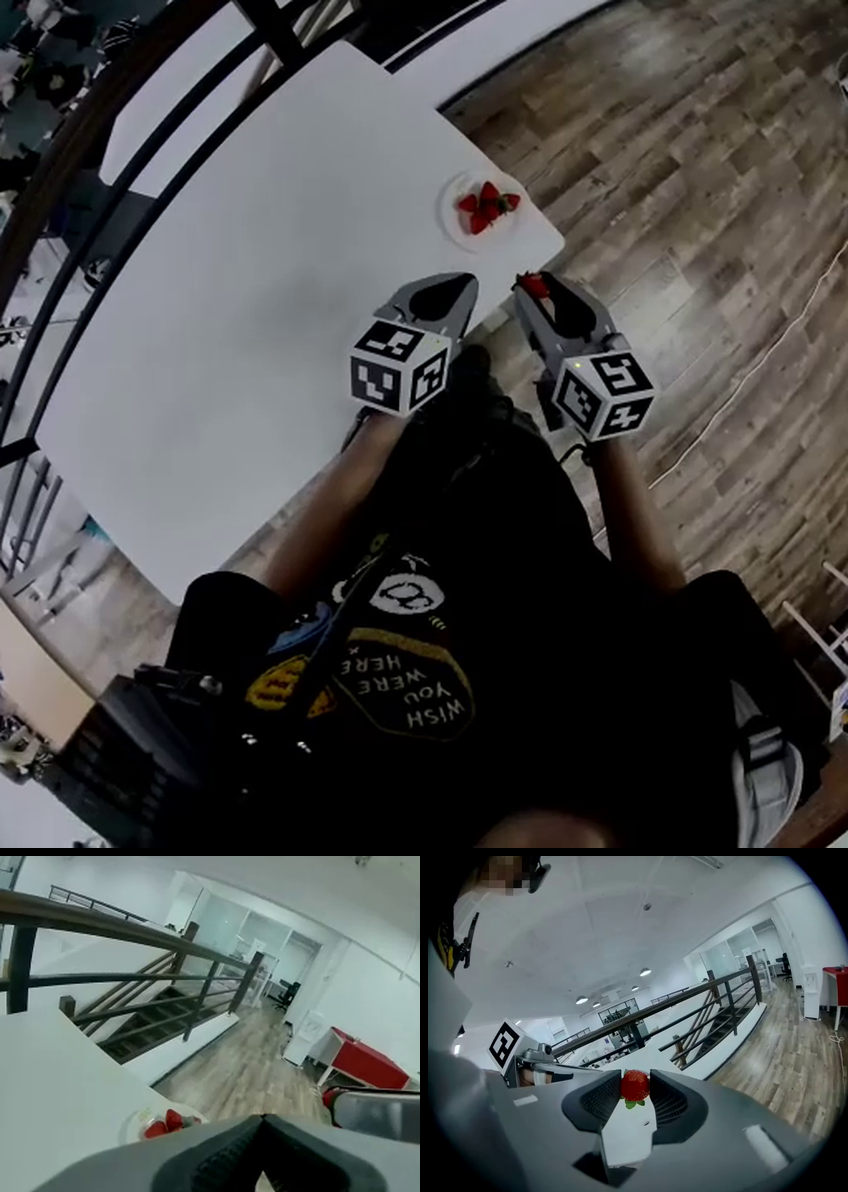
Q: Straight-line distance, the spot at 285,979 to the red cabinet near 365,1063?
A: ~4.77m
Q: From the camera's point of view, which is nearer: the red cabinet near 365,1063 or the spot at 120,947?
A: The red cabinet near 365,1063
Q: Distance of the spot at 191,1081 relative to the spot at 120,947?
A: ~2.00m
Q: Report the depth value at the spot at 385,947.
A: ~2.08m
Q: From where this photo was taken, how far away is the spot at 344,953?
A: ~2.45m
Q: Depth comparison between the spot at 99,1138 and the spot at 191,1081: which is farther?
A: The spot at 191,1081
